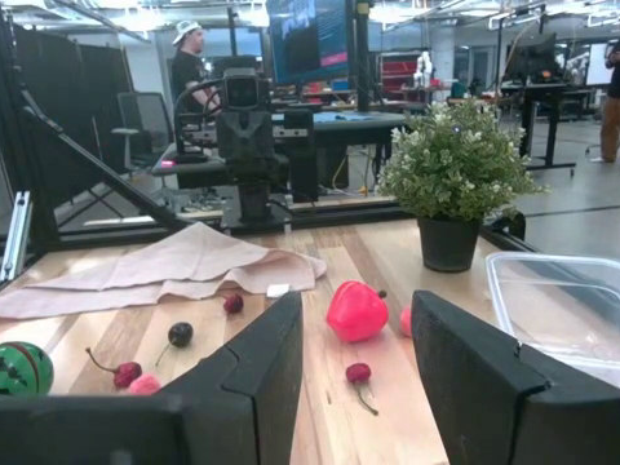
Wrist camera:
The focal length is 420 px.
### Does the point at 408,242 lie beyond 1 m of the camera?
No.

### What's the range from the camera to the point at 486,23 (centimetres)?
Close to 421.8 cm.

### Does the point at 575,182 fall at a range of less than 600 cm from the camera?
Yes.

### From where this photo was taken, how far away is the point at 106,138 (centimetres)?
Its depth is about 320.4 cm.

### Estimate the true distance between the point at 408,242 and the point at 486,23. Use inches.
Approximately 175.5 in.

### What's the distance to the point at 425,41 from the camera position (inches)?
Approximately 166.3 in.

